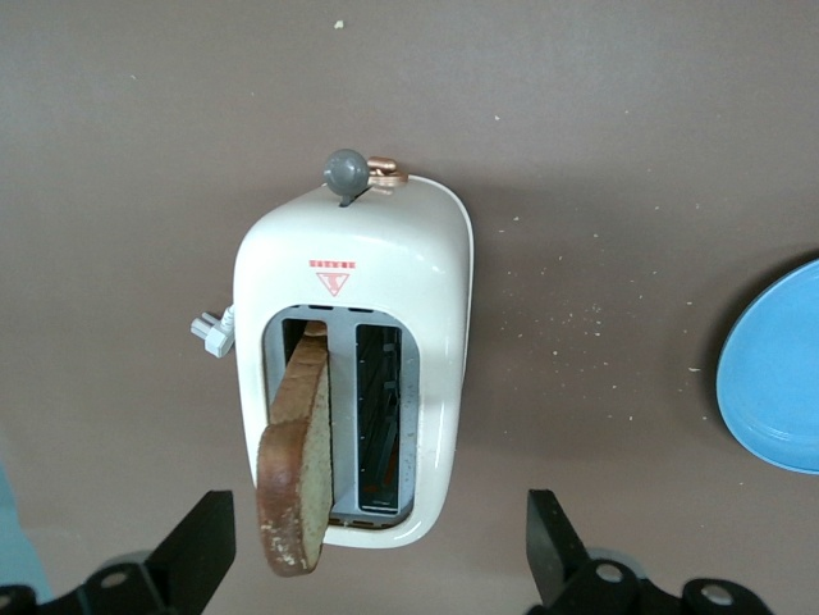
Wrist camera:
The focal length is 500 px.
Which direction in the picture, right or left, would the upright bread slice near (297,474) travel if it were pushed directly toward the gripper?
=> Right.
If a loop walks image rows from top to bottom, which of the toaster near (435,308) or the upright bread slice near (297,474) does it hit first?
=> The toaster.
Counting the upright bread slice near (297,474) and the toaster near (435,308), how many lie further left in the image than the toaster near (435,308): one or none?
=> One.
